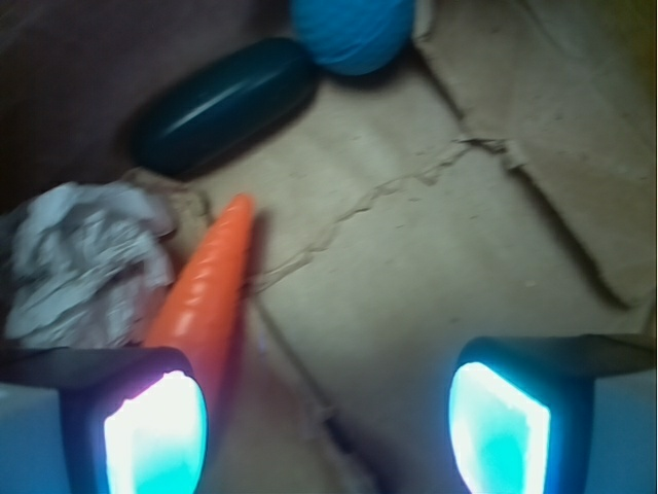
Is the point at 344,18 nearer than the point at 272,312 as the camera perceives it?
Yes

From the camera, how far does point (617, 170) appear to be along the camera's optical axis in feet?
0.35

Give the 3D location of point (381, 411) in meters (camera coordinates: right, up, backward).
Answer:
(0.023, -0.053, -0.112)

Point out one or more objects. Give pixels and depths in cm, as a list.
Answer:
- carrot (210,288): 10.3 cm

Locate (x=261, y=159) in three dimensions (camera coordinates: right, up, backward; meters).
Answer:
(-0.019, 0.034, -0.124)

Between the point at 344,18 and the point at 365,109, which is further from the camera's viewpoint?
the point at 365,109

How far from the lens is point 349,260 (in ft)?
0.39

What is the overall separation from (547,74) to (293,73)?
0.09 metres

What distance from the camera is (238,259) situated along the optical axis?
107 mm

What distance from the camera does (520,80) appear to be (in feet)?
0.37

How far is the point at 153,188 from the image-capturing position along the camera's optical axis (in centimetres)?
11.7

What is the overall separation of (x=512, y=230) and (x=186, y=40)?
0.13 meters

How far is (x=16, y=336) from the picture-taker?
8.8 centimetres

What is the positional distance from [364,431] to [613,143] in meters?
0.13

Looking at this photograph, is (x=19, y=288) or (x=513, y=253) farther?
(x=513, y=253)

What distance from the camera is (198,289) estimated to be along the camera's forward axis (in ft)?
0.34

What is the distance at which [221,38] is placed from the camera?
0.11 m

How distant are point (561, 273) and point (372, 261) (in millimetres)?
64
